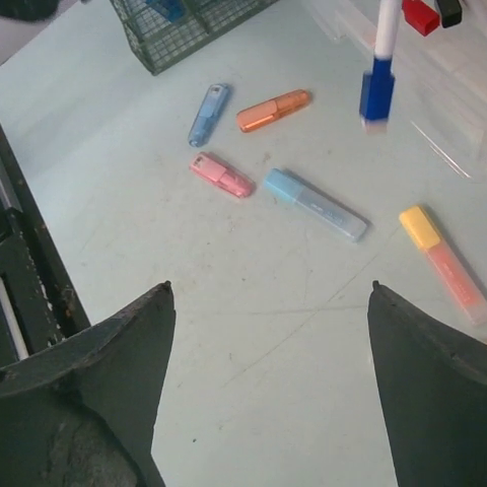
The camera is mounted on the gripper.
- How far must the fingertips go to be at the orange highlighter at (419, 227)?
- 27.0 cm.
